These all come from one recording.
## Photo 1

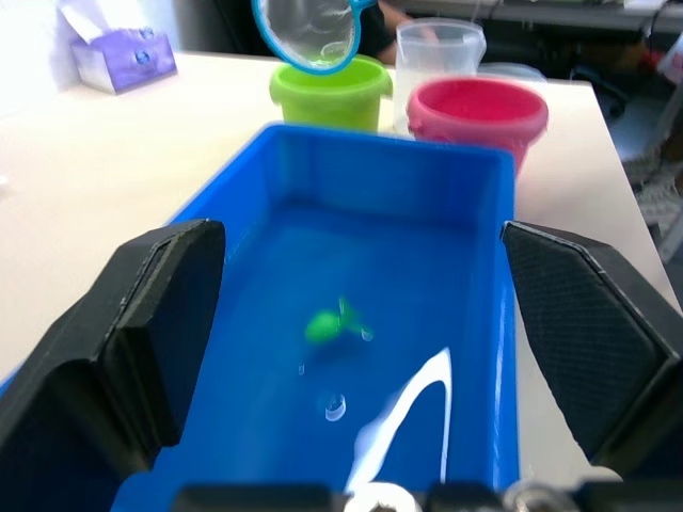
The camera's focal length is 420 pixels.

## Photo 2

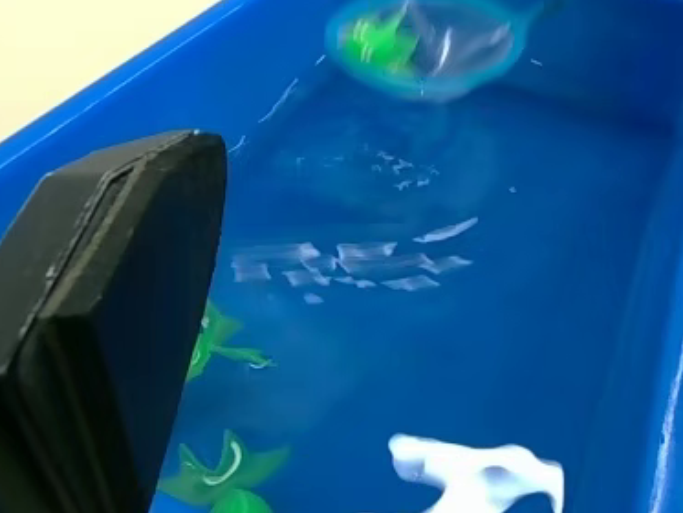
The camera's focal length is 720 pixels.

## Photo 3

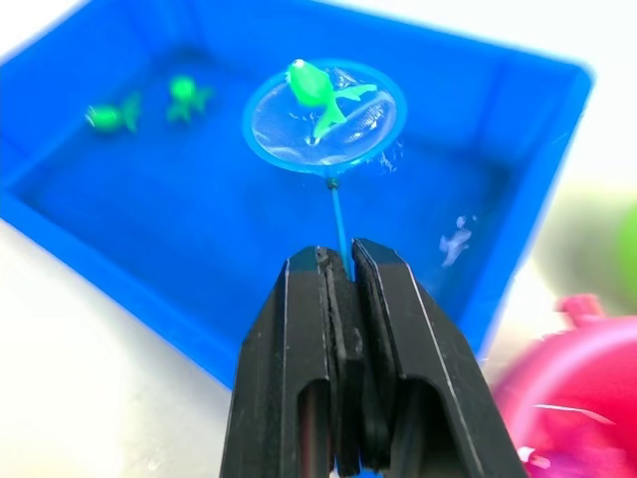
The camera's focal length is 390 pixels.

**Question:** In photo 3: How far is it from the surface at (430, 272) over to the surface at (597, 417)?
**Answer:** 3.6 inches

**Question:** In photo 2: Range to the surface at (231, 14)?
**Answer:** 10.3 inches

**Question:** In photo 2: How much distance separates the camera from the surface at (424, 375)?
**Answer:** 9.0 inches

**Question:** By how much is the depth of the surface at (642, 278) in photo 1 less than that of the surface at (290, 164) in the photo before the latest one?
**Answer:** 9.2 inches

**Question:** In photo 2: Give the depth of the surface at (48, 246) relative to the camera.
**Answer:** 2.6 inches

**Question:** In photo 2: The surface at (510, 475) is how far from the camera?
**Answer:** 7.9 inches

